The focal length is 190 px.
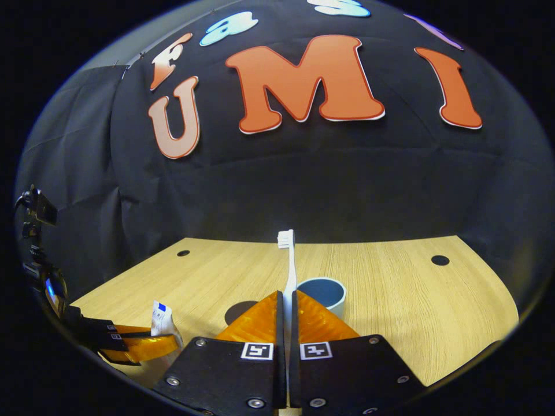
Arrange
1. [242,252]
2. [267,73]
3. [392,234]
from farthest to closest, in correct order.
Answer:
1. [242,252]
2. [392,234]
3. [267,73]

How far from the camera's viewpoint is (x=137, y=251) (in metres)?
0.761

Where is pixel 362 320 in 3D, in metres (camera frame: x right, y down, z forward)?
(0.152, 0.229, 0.250)

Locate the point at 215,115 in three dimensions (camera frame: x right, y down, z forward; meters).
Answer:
(-0.191, -0.319, 0.479)

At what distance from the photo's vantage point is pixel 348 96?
0.341 m

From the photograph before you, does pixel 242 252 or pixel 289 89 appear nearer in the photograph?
pixel 289 89

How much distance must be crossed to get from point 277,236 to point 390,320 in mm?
470

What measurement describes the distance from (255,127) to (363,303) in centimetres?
54.6

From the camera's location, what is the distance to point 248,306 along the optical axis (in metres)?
0.348

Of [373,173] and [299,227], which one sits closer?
[373,173]

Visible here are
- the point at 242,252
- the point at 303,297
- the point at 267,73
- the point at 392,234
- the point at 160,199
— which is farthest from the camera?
the point at 160,199

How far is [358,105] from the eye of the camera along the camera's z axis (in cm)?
34.6

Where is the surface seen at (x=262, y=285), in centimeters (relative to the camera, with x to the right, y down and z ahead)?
(-3.9, 21.7, 42.5)

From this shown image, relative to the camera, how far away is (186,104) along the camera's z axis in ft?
1.589

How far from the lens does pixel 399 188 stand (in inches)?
16.39

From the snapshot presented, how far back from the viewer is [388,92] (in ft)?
0.980

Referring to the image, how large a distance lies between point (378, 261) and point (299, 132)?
1.438 feet

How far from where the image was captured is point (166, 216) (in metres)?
0.767

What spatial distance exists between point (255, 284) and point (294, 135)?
0.443 metres

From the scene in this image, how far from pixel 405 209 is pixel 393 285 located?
249 mm

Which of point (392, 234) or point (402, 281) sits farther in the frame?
point (392, 234)

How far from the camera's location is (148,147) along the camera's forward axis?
633 millimetres

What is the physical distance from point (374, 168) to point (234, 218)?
1.628 ft
